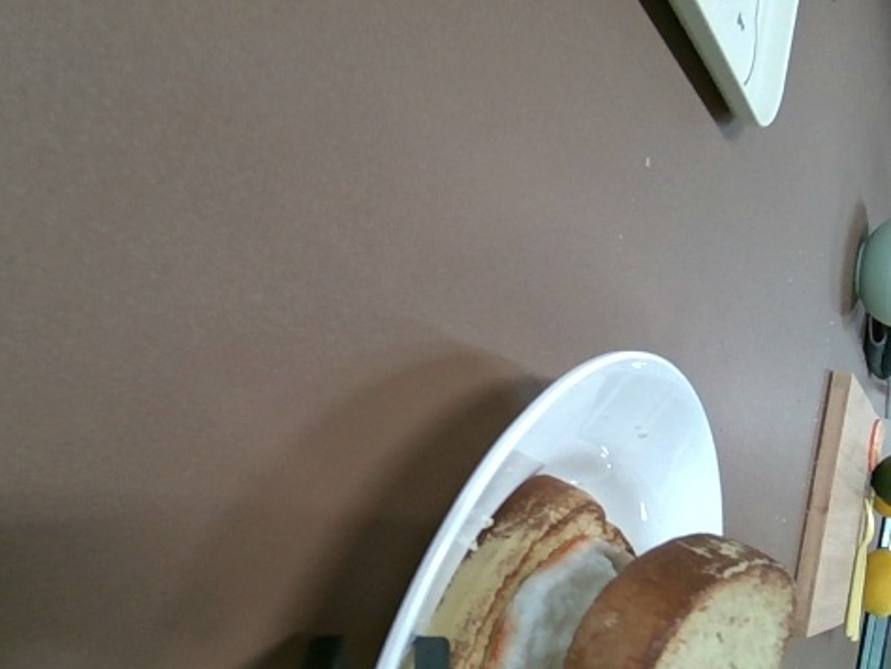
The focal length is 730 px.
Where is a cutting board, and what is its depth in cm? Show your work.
Position in the image: (848, 425)
Opposite edges: (816, 632), (858, 382)
Apparent span = √((858 - 816)² + (632 - 382)²) = 254 px
Real span ≈ 23.5 cm
Distance = focal length × real span / apparent span = 730 × 23.5 / 254 = 67.5 cm
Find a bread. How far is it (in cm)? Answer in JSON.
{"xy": [675, 651], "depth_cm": 16.3}
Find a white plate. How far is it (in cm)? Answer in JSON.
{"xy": [617, 425], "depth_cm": 22.9}
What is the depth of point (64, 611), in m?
0.118
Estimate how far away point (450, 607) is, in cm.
18.0
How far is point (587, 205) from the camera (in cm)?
24.4
